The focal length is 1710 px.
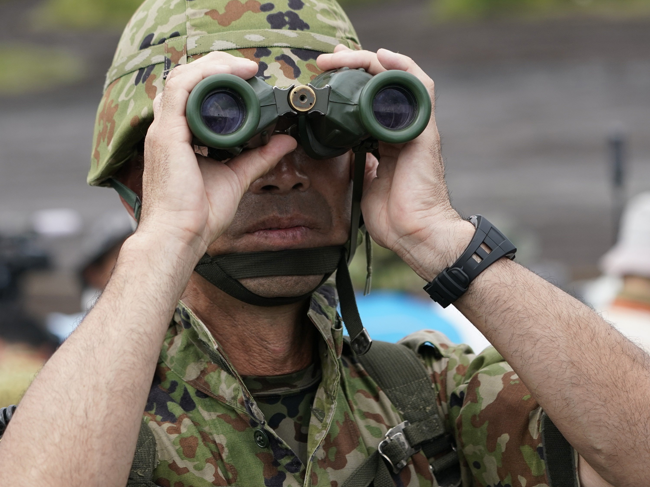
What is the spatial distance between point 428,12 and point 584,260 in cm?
1115

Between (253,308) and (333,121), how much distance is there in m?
0.64

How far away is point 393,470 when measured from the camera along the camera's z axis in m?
3.92

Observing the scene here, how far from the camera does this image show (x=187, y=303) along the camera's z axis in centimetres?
427

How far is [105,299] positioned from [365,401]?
0.99 metres

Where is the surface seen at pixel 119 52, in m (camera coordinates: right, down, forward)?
(-0.58, -0.54, 4.83)

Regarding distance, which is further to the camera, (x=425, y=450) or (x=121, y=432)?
(x=425, y=450)

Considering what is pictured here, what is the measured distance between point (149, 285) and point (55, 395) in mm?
323

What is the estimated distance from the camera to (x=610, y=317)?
8.17 metres

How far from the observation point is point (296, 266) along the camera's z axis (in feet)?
13.1

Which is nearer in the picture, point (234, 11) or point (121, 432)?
point (121, 432)

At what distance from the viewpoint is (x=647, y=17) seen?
31.4 meters

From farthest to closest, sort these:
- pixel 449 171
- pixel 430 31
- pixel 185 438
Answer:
1. pixel 430 31
2. pixel 449 171
3. pixel 185 438

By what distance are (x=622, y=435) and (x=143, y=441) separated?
992mm

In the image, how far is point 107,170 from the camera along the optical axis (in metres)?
4.49

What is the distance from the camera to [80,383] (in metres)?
3.19

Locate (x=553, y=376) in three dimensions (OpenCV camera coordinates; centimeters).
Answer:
(47, 28, 354)

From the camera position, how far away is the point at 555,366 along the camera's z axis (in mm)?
3556

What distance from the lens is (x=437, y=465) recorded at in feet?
13.1

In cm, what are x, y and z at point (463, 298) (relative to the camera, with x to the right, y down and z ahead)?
(30, 12, 372)

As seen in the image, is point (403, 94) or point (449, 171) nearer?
point (403, 94)

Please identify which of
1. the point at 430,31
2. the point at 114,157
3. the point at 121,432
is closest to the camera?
the point at 121,432

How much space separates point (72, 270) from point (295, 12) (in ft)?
78.4
